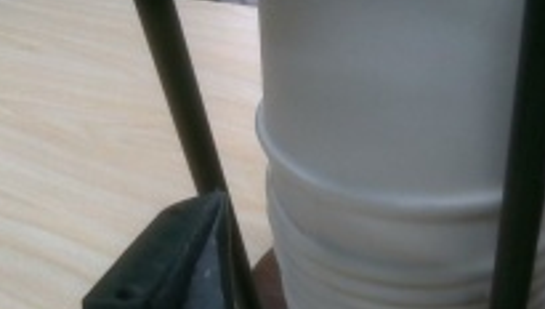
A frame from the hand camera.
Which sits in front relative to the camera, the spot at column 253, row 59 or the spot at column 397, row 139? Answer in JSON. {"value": "spot at column 397, row 139"}
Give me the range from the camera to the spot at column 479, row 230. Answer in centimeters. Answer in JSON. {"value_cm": 8.6}
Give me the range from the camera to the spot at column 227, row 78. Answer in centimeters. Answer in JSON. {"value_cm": 33.1}
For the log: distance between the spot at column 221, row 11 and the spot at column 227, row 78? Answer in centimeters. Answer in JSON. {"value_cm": 11.0}
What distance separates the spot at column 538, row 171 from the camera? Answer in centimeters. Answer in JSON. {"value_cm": 7.2}
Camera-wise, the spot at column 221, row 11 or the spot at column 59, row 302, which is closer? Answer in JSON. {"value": "spot at column 59, row 302"}
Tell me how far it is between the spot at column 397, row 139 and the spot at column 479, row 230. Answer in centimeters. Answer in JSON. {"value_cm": 2.0}
